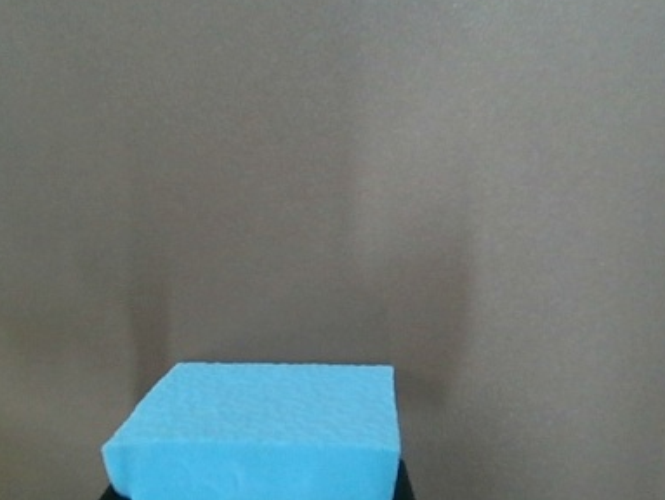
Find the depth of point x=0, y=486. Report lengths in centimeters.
19.2 centimeters
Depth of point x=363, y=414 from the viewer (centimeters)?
14.6 centimeters
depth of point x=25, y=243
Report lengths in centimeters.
18.6 centimeters
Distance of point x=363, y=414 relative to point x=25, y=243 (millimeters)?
108 millimeters
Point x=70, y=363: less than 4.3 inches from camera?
No
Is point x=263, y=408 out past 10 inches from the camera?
No
